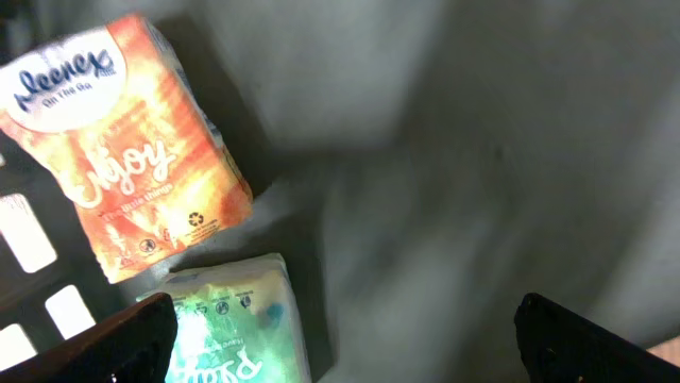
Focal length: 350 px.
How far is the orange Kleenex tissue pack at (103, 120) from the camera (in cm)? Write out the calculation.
Actual size ≈ 7.3 cm
Edge pixels: (59, 42), (178, 252)
Size in pixels = √((178 - 59)² + (252 - 42)²) = 241 px
Depth = focal length × actual size / size in pixels = 350 × 7.3 / 241 = 10.6 cm
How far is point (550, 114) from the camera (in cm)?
15.6
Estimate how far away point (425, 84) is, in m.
0.146
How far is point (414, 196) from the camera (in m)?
0.155
